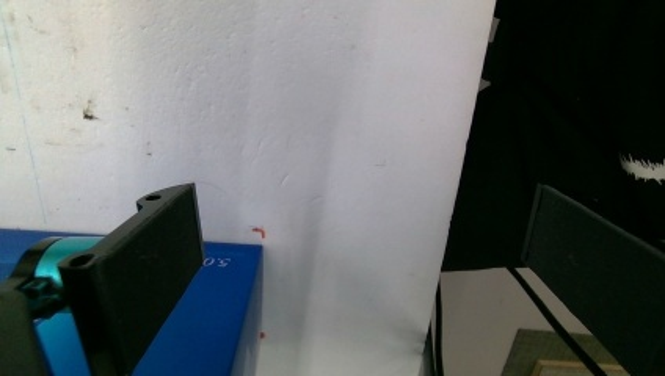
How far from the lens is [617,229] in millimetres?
71

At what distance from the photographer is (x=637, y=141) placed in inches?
10.73

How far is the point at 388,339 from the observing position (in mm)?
293

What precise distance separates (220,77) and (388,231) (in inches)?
6.32

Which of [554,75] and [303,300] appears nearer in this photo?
[303,300]

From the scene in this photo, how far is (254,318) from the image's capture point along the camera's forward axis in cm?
22.6

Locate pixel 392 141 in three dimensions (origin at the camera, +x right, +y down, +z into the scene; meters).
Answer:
(0.042, -0.033, 0.240)

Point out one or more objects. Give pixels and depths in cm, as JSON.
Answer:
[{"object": "box", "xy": [212, 298], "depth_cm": 19.1}]

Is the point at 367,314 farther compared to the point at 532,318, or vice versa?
the point at 532,318

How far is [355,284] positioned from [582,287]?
20.5 centimetres

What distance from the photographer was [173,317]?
17.3cm

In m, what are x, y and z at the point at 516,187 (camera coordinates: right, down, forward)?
(0.176, -0.001, 0.325)

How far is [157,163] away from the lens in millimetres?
231

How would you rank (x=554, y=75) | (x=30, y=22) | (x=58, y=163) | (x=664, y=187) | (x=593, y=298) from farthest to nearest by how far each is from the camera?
(x=554, y=75) > (x=664, y=187) > (x=58, y=163) > (x=30, y=22) > (x=593, y=298)

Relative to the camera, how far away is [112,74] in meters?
0.212

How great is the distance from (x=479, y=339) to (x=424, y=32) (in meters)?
1.156

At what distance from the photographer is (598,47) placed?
0.934 ft

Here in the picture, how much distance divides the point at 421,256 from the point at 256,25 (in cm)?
20.3
